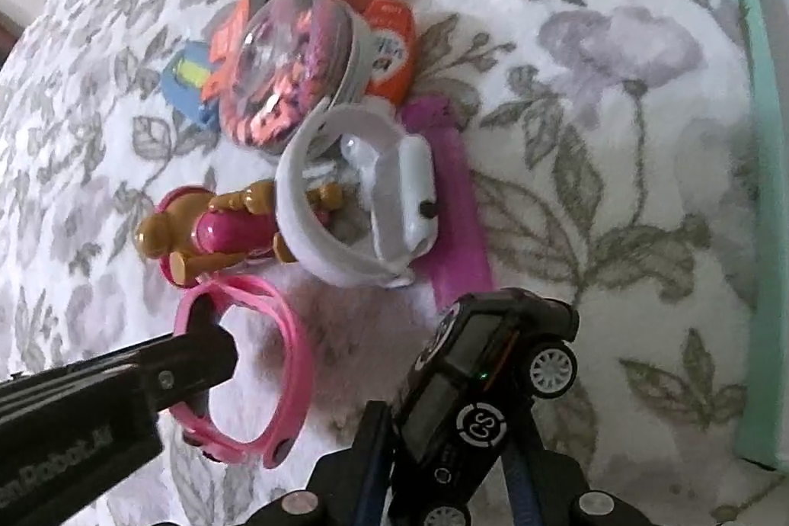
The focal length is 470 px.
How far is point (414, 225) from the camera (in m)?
0.138
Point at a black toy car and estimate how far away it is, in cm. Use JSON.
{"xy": [499, 351], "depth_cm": 9.7}
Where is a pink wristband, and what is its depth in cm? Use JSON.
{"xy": [253, 293], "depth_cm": 14.2}
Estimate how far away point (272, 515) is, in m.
0.072
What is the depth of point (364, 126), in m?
0.147
